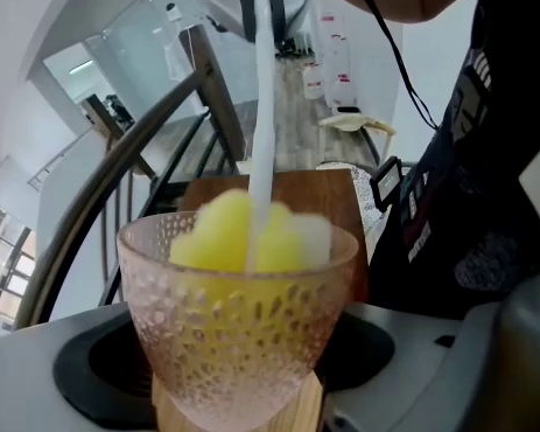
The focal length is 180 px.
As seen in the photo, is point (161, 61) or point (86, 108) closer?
point (86, 108)

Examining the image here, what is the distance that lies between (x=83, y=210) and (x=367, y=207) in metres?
1.093

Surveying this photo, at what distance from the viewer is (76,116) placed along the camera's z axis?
4.598 ft

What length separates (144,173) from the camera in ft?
6.371

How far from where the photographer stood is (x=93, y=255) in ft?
4.239

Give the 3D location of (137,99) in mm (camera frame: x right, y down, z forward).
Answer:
(-2652, -2482, 2563)

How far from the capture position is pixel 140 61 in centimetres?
202.5

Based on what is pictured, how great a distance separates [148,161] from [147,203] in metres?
2.482

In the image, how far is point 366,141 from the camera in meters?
1.855

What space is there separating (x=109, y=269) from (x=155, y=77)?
3510 mm

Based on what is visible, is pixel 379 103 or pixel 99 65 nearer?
pixel 379 103

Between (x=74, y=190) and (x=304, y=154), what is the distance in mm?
2487

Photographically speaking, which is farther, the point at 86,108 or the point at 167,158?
the point at 167,158

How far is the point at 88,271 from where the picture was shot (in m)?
1.209

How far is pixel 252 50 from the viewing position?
2.184 meters

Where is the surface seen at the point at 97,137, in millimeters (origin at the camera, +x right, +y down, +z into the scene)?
(-1941, -932, 1303)

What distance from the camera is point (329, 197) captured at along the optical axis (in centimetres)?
53.0

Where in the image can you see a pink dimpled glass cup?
[237,318]
